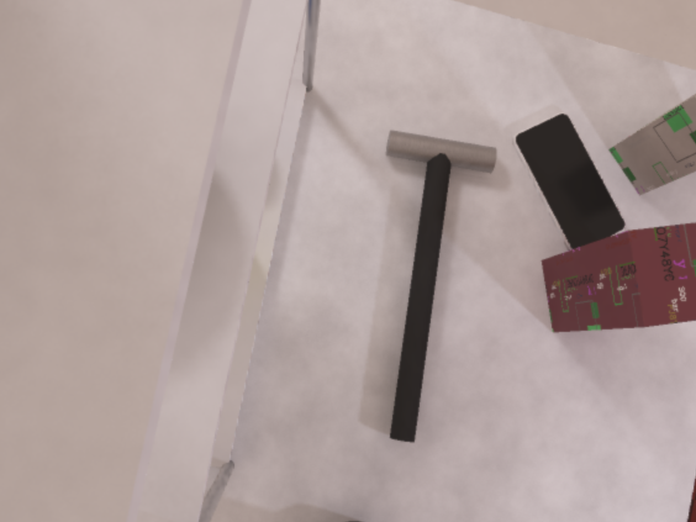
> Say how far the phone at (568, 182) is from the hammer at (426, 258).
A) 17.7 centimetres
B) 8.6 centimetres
A
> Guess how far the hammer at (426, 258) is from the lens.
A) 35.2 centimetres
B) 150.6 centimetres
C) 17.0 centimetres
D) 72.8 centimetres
D
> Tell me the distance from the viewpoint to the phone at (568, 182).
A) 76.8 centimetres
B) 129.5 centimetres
A
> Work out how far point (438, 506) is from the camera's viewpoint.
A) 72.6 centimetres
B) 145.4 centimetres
A
